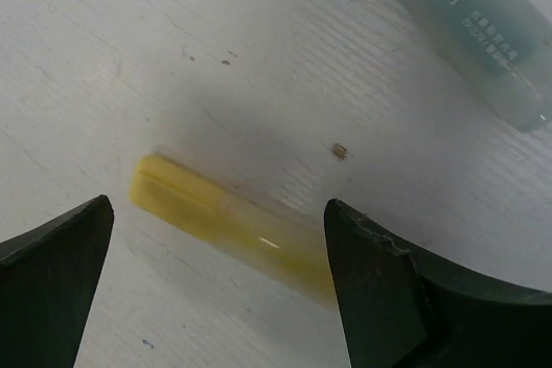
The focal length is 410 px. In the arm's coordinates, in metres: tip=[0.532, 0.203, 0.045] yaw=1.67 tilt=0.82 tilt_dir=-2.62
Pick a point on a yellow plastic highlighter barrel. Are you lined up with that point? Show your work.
Yellow plastic highlighter barrel: at (277, 247)
Where the gripper would land if lowered straight down: (236, 197)
Error right in the picture: about 0.017 m
Error up in the picture: about -0.020 m
Picture right, in the arm's axes = (cos(yaw), sin(yaw)) = (cos(1.67), sin(1.67)) = (-0.099, 0.995)
Picture up, in the arm's axes = (-sin(yaw), cos(yaw)) = (-0.995, -0.099)
Move = error right * picture right + error up * picture up = 0.017 * (-0.099, 0.995) + (-0.020) * (-0.995, -0.099) = (0.018, 0.019) m
Target = tip + move = (0.532, 0.203) + (0.018, 0.019) = (0.550, 0.222) m
Length of the move = sqrt(0.018^2 + 0.019^2) = 0.026 m
Lined up (within 0.02 m)? 0.026 >= 0.02, so no
